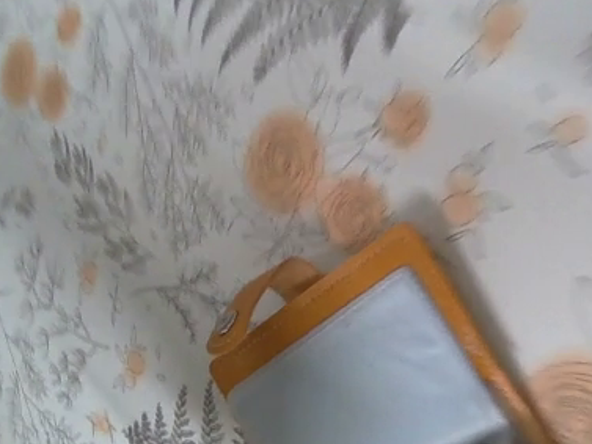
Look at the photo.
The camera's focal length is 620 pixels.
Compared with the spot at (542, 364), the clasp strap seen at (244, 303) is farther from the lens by 6.4 cm.
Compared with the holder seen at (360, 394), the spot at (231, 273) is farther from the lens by 6.0 cm.
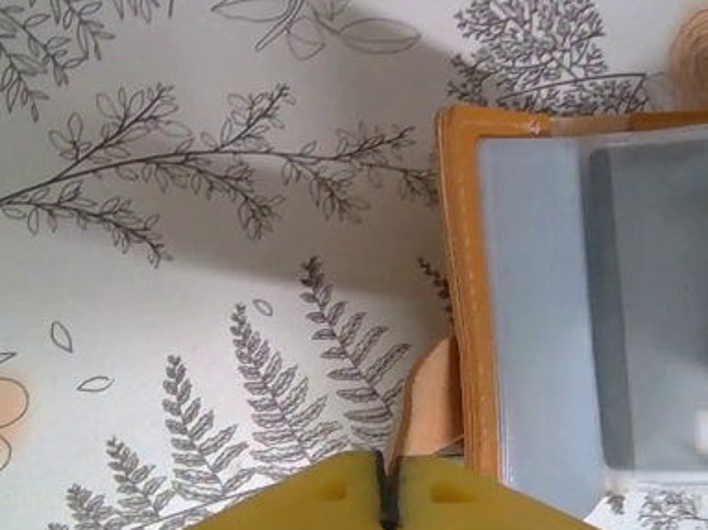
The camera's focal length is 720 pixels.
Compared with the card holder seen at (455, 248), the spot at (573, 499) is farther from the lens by 4.2 cm.
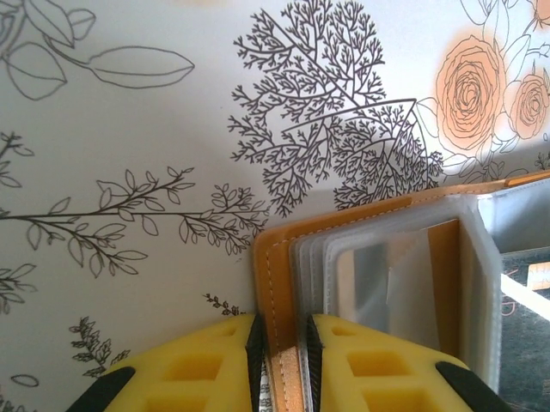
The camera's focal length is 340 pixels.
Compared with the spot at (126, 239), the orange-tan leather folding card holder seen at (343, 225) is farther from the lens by 2.5 cm.
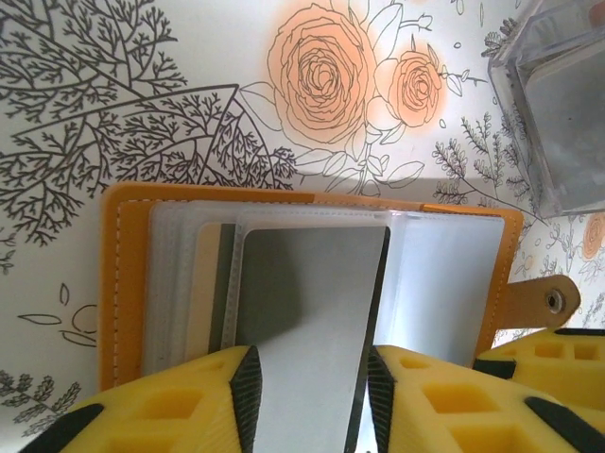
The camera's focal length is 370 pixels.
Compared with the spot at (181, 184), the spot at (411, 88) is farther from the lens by 4.1 cm.
